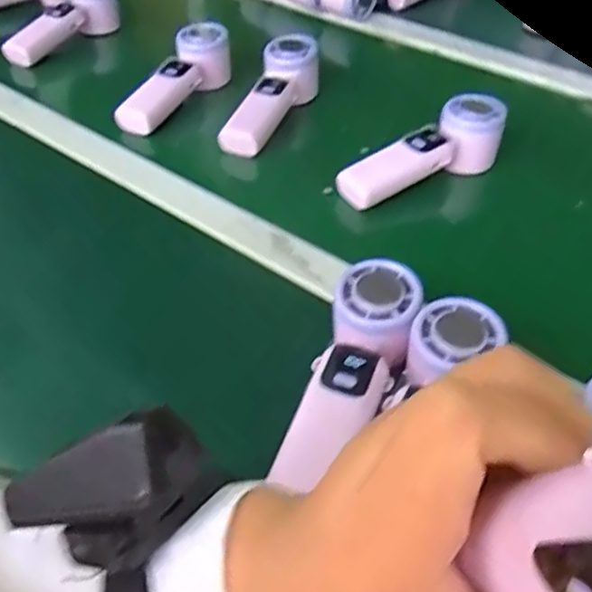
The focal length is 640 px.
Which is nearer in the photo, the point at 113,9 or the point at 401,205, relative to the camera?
the point at 401,205

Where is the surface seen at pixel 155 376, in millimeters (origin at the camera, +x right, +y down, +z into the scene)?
(-129, 74, 592)

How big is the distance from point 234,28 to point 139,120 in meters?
0.51

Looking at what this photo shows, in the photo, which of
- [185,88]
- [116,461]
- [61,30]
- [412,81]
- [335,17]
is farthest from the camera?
[412,81]

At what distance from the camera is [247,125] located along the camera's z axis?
640 millimetres

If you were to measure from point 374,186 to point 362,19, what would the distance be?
0.41m

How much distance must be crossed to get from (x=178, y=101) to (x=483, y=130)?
307 millimetres

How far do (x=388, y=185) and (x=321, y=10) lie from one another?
0.42m

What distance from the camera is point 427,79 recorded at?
3.273 ft

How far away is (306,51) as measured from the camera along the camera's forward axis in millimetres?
682

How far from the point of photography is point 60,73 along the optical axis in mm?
849

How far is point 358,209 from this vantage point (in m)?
0.57

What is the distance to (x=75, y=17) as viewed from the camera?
797mm

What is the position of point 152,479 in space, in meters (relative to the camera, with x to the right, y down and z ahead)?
(-0.044, 0.056, 0.196)

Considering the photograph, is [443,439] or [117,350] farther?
[117,350]

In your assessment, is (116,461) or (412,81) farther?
(412,81)

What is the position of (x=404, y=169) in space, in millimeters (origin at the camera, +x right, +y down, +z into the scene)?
(96, -112, 571)

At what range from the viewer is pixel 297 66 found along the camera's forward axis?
68.4 cm

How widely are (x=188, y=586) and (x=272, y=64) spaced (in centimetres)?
58.7

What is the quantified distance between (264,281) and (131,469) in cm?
42.7

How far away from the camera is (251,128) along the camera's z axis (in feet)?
2.10

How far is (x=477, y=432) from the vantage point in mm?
135

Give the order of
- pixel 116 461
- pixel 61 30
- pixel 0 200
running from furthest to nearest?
pixel 61 30
pixel 0 200
pixel 116 461
